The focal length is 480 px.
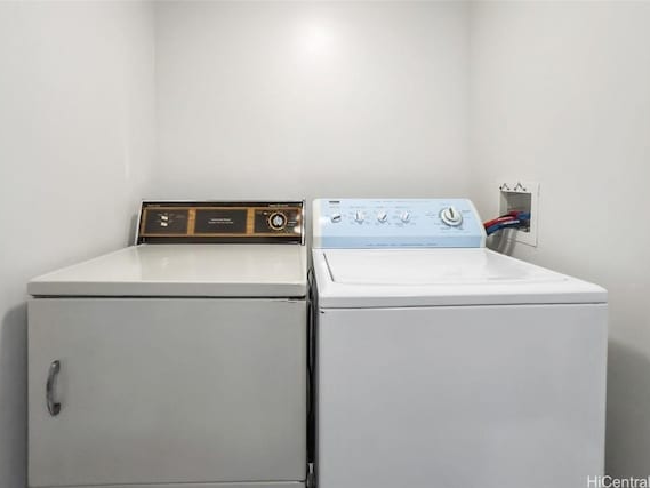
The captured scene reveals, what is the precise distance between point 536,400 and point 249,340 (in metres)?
0.57

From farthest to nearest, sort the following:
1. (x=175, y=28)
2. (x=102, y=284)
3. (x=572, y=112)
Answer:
1. (x=175, y=28)
2. (x=572, y=112)
3. (x=102, y=284)

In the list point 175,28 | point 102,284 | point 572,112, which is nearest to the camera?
point 102,284

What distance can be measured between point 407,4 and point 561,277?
1347 millimetres

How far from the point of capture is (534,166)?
4.59ft

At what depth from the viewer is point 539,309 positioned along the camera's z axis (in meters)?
0.92

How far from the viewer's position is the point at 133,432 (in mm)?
977

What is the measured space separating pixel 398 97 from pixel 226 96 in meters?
0.67

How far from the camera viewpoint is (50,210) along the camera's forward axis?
1122 millimetres

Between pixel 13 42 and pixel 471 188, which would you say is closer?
pixel 13 42

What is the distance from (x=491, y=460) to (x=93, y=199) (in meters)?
1.20

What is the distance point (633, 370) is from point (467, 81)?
50.5 inches

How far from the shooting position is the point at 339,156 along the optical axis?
190cm

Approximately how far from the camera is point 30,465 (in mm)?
962

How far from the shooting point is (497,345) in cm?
92

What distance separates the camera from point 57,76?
3.73ft

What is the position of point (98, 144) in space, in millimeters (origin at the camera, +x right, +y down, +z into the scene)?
(-656, -288, 1372)

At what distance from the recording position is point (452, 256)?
1.40m

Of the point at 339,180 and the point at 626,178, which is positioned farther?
the point at 339,180

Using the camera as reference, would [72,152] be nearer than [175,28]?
Yes

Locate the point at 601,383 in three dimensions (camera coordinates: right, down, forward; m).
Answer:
(0.54, 0.27, 0.94)

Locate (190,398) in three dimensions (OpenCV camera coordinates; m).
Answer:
(-0.28, 0.32, 0.98)

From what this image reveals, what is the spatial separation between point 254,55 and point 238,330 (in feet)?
4.18
